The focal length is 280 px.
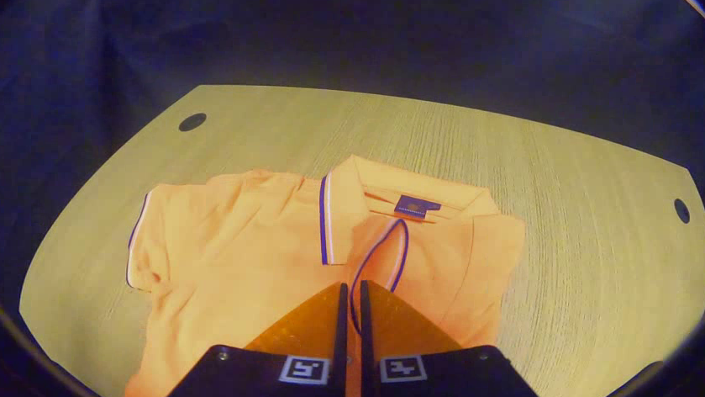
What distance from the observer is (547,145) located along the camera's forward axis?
11.94 inches

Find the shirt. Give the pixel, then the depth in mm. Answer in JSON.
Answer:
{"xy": [252, 257], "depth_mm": 220}

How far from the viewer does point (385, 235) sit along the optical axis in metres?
0.221

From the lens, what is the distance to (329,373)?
6.8 cm

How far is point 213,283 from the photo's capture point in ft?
0.662

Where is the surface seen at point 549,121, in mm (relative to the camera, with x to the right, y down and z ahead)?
(321, -132, 336)

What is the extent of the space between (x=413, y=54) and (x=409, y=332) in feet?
1.296

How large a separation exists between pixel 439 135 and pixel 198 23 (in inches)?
20.26

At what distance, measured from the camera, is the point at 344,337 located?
95 mm

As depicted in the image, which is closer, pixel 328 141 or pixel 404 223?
pixel 404 223

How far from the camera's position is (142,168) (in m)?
0.308

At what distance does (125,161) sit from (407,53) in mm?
495

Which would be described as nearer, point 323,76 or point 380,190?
point 380,190

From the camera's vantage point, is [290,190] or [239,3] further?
[239,3]

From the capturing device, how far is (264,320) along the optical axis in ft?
0.596

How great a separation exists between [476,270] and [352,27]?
39.8cm

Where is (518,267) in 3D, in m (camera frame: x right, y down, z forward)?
(0.147, 0.073, 0.201)

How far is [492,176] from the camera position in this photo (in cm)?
27.5
